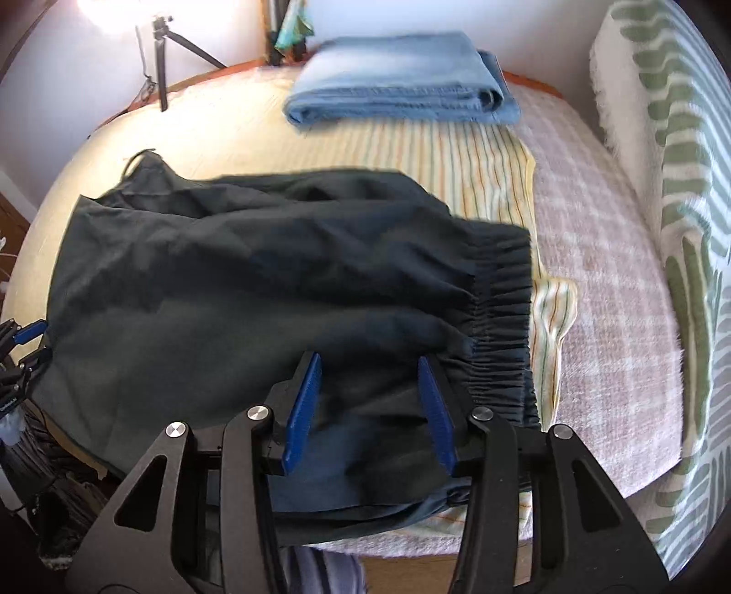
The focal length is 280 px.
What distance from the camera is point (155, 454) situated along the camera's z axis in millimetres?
51

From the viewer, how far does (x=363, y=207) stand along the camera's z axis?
146 mm

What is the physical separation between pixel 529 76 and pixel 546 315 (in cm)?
53.0

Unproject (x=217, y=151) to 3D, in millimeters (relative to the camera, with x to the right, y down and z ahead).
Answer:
(-164, -154, 257)

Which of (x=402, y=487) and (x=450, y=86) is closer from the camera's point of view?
(x=402, y=487)

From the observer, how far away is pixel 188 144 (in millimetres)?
270

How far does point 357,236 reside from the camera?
0.14 metres

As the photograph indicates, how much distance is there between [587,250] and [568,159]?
5.48 inches

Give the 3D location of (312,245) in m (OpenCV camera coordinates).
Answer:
(-0.027, -0.022, 0.142)

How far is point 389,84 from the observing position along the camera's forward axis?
0.24 m

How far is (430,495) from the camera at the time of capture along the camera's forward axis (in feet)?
0.34

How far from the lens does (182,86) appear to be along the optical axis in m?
0.38

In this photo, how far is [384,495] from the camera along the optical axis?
0.363ft

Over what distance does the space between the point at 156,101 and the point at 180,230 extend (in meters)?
0.49

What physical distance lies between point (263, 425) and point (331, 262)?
0.290 ft

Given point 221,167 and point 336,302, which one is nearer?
point 336,302

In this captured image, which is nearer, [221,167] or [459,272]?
[459,272]

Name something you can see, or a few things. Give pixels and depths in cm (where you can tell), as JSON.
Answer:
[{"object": "pink checked blanket", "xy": [608, 274], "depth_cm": 19.3}, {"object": "pants", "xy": [251, 283], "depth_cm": 14.9}, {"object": "green-patterned pillow", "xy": [676, 183]}]
